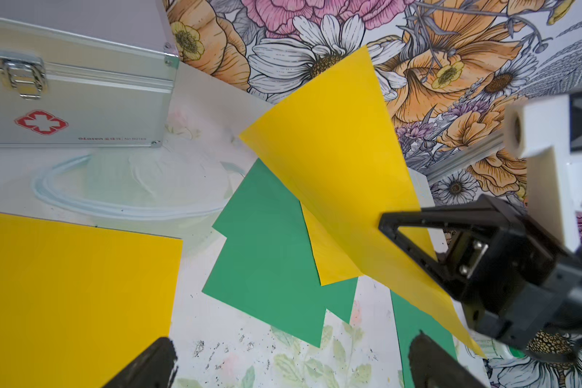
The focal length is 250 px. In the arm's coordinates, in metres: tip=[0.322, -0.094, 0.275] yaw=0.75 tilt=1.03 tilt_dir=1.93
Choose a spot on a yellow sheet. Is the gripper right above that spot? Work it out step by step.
Yellow sheet: at (63, 293)
Spot straight below the gripper: (177, 343)
Error right in the image ≈ -0.122 m
Error up in the image ≈ 0.045 m
Image right, in the arm's axes = (cos(yaw), sin(yaw)) = (cos(0.75), sin(0.75)) = (0.732, 0.682)
Image up, in the arm's axes = (-sin(yaw), cos(yaw)) = (-0.682, 0.732)
Move = error right × image right + error up × image up = -0.122 × (0.732, 0.682) + 0.045 × (-0.682, 0.732) = (-0.120, -0.050) m
Goal = tip + move = (0.322, -0.094) + (-0.120, -0.050) = (0.202, -0.144) m
Length of the move = √((-0.120)² + (-0.050)²) = 0.130 m
Lined up (within 0.02 m)? 0.130 ≥ 0.02, so no
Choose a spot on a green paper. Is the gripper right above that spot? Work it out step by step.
Green paper: at (263, 278)
Spot straight below the gripper: (177, 343)
Error right in the image ≈ 0.109 m
Error up in the image ≈ 0.087 m
Image right, in the arm's axes = (cos(yaw), sin(yaw)) = (cos(0.75), sin(0.75)) = (0.732, 0.682)
Image up, in the arm's axes = (-sin(yaw), cos(yaw)) = (-0.682, 0.732)
Move = error right × image right + error up × image up = 0.109 × (0.732, 0.682) + 0.087 × (-0.682, 0.732) = (0.020, 0.138) m
Goal = tip + move = (0.322, -0.094) + (0.020, 0.138) = (0.342, 0.044) m
Length of the move = √(0.020² + 0.138²) = 0.139 m
Lined up (within 0.02 m)? 0.139 ≥ 0.02, so no
